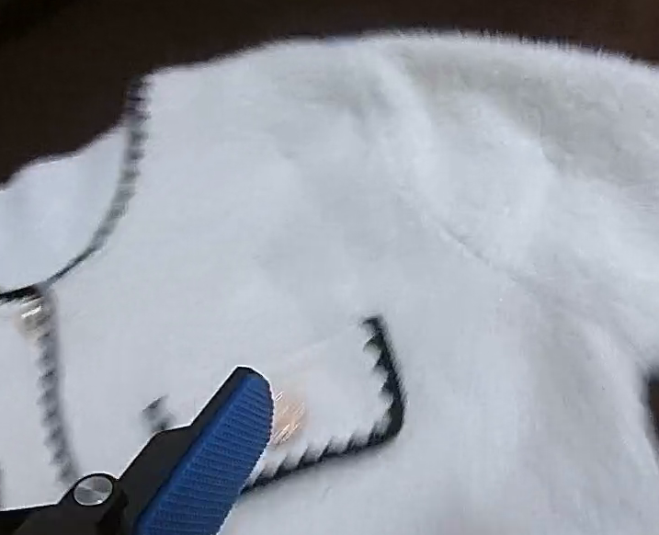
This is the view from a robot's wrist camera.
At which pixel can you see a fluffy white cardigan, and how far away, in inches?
342,341, 9 inches

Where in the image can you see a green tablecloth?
No green tablecloth in view.

